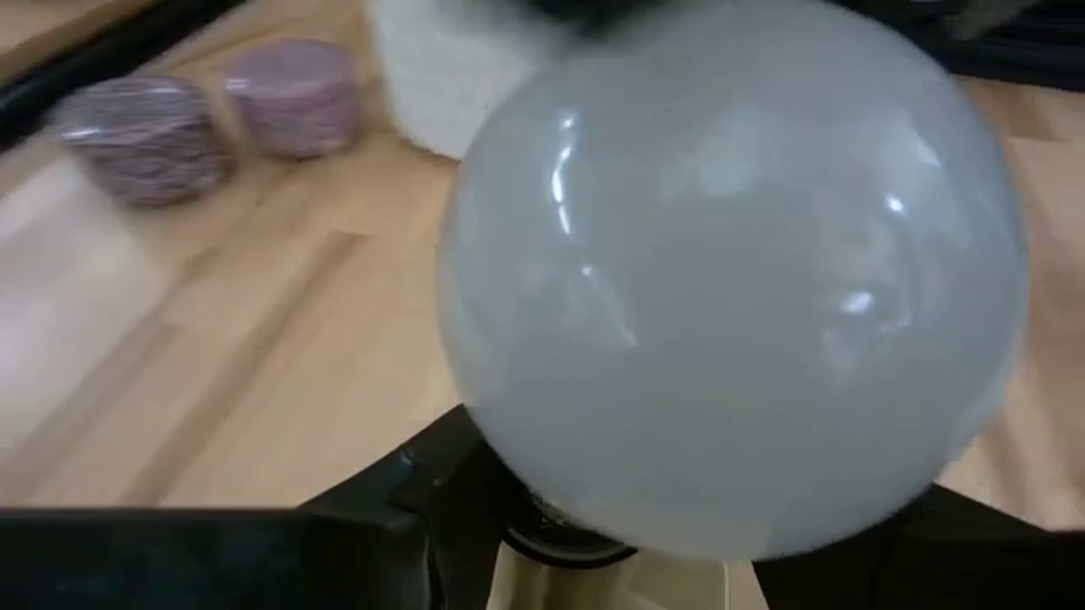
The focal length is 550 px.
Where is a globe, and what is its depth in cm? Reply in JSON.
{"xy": [733, 273], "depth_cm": 5.2}
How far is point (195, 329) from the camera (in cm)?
21.4
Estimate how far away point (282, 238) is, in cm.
24.9
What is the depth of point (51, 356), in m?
0.203
